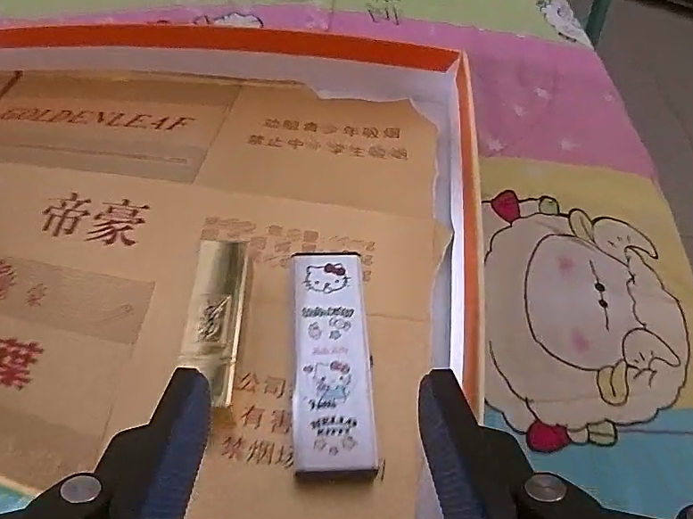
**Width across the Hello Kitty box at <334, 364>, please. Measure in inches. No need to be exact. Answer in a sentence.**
Measured across, the Hello Kitty box at <334, 364> comes to 1 in.

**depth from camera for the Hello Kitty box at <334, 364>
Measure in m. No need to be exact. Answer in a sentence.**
Measured from the camera, the Hello Kitty box at <334, 364> is 0.17 m away.

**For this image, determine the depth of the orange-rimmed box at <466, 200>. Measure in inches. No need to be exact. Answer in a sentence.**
From the lens, the orange-rimmed box at <466, 200> is about 8 in away.

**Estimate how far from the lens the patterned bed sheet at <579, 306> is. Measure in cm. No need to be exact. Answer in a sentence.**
Seen from the camera, the patterned bed sheet at <579, 306> lies at a depth of 20 cm.

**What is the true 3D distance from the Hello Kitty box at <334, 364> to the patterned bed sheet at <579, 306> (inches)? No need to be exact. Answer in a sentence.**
From the Hello Kitty box at <334, 364> to the patterned bed sheet at <579, 306> it is 4 in.

